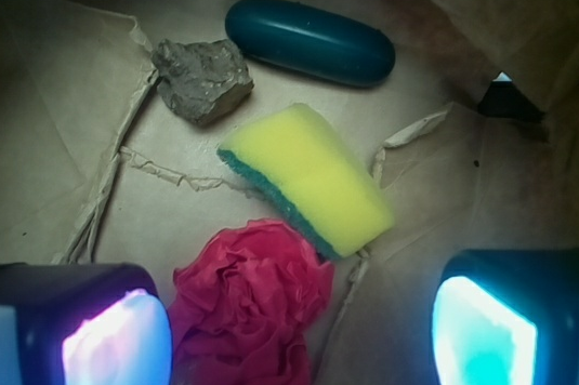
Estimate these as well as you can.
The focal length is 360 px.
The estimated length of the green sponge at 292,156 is 0.06 meters.
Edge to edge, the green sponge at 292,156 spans 0.03 meters.
